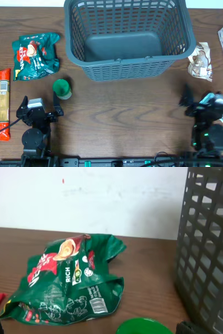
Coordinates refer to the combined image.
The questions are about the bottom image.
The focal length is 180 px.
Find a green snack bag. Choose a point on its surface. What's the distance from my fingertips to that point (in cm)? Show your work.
Where the fingertips would meet: pixel (87, 329), depth ≈ 9.5 cm
Green snack bag: pixel (68, 286), depth ≈ 27.5 cm
Ahead = object depth - fingertip depth = 27.5 - 9.5 = 18.0 cm
Right of the fingertips ≈ -3.0 cm
Down from the fingertips ≈ -0.3 cm
Straight-line distance = sqrt(ahead^2 + right^2 + down^2) = sqrt(18.0^2 + (-3.0)^2 + (-0.3)^2) = 18.3 cm
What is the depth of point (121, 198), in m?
0.548
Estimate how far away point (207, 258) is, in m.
0.238
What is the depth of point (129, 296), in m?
0.362
